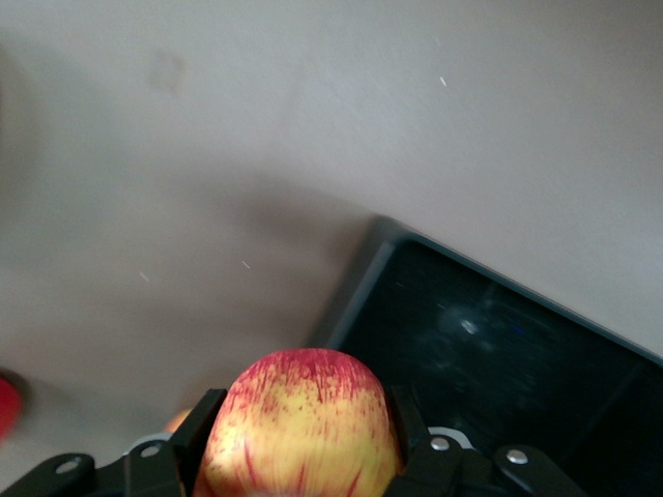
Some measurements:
Prompt: So how far away from us is pixel (491, 220) in this picture? Reply in plain English.
Response: The depth is 34.6 cm.

Prompt: What distance is pixel (42, 220) from the camera at? Reply in plain English.
Response: 33.2 cm, roughly.

Prompt: Between pixel (42, 220) and pixel (491, 220), what's the distance? Reply in plain English.
Response: It comes to 37.9 cm.

Prompt: What is the distance between the camera and pixel (561, 278)? Reply in plain English.
Response: 36.1 cm or so.

Prompt: Could you estimate how far pixel (240, 290) is from the camera? Reply in plain English.
Response: 35.4 cm from the camera.

